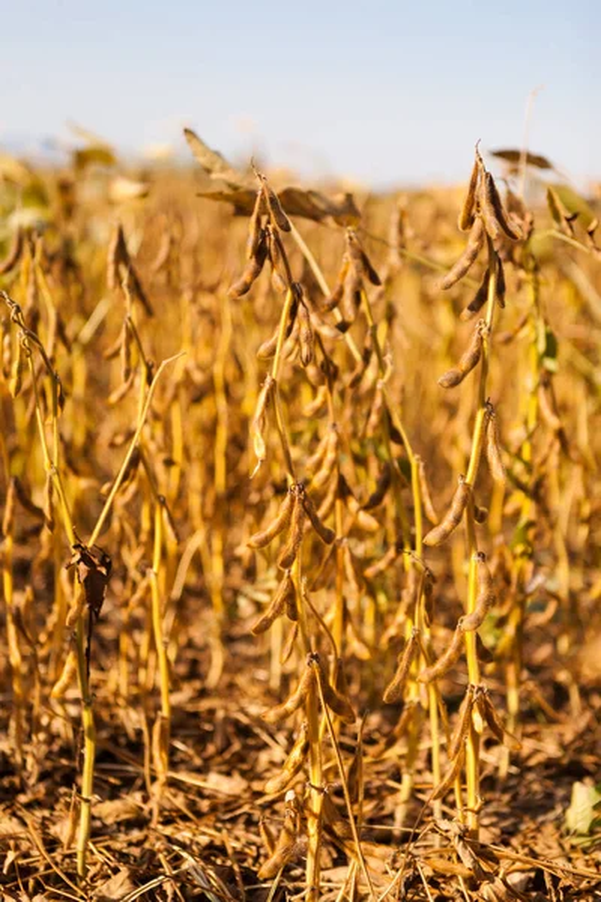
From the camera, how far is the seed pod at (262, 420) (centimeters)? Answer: ~71.3 cm
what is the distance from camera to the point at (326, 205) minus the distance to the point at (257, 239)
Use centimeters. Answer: ~12.6 cm
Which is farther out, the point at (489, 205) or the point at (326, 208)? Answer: The point at (326, 208)
